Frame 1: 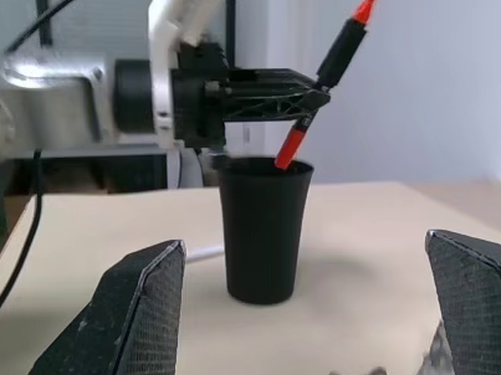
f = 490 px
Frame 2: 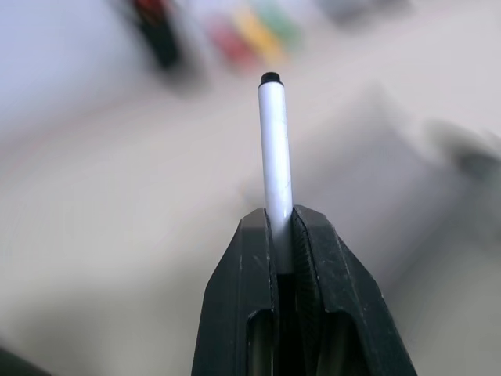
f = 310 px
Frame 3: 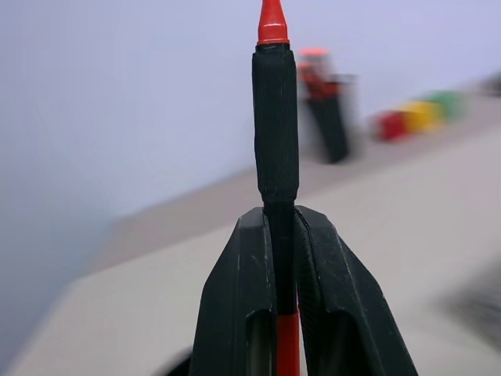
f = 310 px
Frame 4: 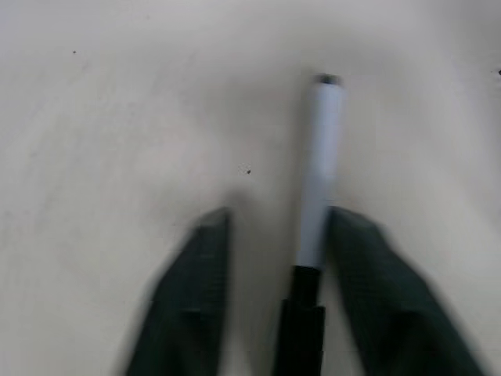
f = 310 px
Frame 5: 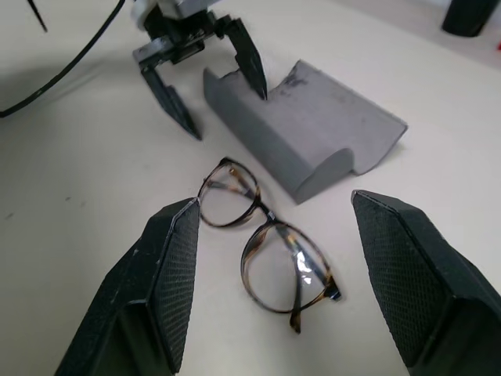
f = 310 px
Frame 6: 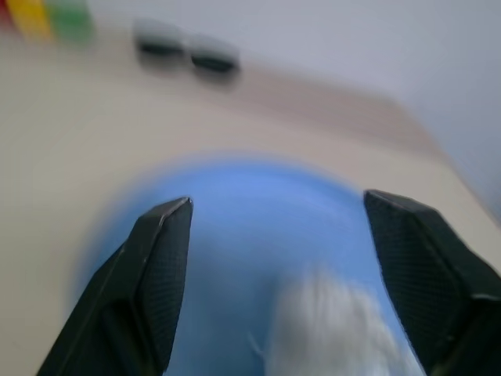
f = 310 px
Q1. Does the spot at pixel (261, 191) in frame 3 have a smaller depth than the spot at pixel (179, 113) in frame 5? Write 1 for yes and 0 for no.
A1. 1

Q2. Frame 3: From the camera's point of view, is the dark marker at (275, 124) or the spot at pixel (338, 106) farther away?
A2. The spot at pixel (338, 106)

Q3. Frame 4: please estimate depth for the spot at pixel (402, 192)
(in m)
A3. 0.101 m

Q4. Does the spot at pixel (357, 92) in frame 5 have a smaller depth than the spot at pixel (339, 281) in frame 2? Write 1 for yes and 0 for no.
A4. 0

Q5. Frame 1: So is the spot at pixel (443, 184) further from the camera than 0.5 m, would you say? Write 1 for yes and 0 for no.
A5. 1

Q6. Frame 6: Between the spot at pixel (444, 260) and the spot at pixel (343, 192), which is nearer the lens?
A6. The spot at pixel (444, 260)

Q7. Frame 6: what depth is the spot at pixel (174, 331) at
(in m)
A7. 0.077 m

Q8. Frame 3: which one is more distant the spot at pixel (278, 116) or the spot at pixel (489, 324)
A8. The spot at pixel (489, 324)

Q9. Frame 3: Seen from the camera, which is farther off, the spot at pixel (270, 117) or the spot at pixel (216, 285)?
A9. The spot at pixel (270, 117)

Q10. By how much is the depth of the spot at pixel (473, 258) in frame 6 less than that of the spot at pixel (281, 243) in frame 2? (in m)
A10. 0.024 m

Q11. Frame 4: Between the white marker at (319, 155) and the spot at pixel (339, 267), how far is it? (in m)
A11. 0.037 m

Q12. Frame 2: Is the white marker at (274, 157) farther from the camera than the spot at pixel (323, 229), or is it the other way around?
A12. The white marker at (274, 157)

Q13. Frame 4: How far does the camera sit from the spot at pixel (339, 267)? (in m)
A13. 0.090 m

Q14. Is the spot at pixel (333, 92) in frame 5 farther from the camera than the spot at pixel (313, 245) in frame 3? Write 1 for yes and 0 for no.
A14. 1

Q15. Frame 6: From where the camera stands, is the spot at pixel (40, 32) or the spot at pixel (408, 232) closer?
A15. The spot at pixel (408, 232)

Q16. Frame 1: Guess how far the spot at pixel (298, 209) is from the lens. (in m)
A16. 0.403 m

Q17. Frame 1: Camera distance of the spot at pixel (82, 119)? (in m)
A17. 0.303 m

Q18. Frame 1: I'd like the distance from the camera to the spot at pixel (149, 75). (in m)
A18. 0.306 m

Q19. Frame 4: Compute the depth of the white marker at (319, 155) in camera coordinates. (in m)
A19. 0.105 m

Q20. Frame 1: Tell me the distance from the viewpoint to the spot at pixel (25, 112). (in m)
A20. 0.290 m

